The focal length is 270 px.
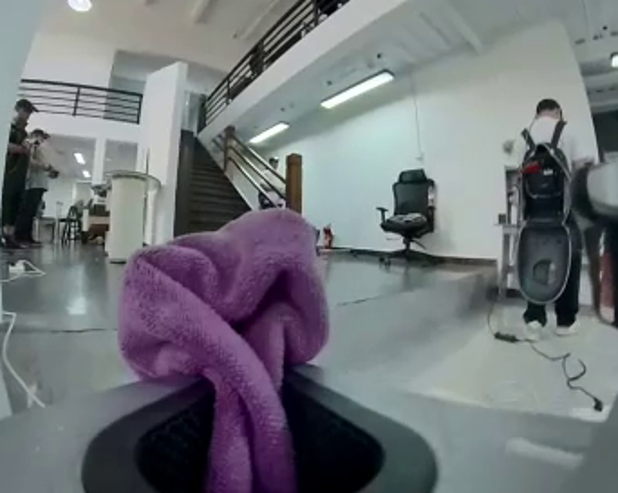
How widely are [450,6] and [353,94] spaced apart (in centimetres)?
166.3

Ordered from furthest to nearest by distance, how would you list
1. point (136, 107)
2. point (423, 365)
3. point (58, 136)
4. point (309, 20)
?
point (136, 107)
point (58, 136)
point (309, 20)
point (423, 365)

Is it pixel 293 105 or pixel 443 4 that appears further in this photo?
pixel 293 105

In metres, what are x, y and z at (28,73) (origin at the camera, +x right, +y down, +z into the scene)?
(-5.858, -3.771, 3.264)

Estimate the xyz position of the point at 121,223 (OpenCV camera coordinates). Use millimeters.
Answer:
(-1493, -180, 1861)

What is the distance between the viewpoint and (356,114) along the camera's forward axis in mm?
4060

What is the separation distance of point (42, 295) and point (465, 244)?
3.569m

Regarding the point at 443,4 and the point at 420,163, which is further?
the point at 420,163

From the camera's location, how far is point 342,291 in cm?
146.8

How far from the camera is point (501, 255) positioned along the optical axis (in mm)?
2666

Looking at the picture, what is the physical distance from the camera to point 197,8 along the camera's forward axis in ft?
16.231

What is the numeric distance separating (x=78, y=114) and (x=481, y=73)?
719.1 cm

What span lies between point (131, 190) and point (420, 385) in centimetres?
229.0

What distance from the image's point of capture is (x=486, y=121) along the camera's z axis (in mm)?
2685

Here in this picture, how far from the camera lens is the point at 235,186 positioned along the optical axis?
14.851ft

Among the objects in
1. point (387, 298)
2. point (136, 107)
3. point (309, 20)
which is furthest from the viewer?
point (136, 107)

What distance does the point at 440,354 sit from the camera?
4.167 feet

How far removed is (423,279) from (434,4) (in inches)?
94.43

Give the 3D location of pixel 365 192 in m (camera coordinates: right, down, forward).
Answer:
(0.852, -0.794, 4.021)

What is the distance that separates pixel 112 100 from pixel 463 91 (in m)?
6.836

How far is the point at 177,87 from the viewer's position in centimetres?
223.1

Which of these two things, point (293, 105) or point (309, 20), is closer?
point (309, 20)

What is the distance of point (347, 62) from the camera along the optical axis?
319.1 centimetres
